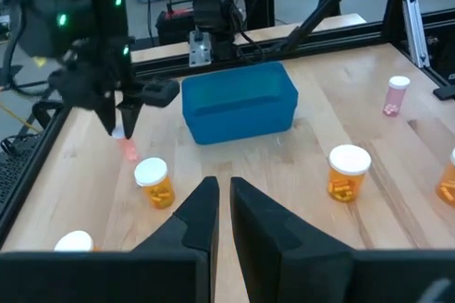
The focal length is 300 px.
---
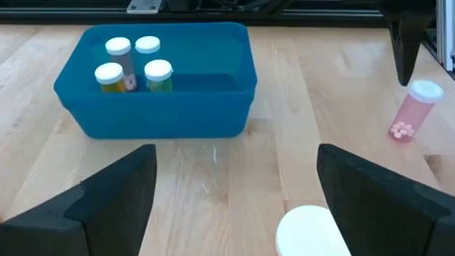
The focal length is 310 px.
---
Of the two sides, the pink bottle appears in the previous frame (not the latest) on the left.
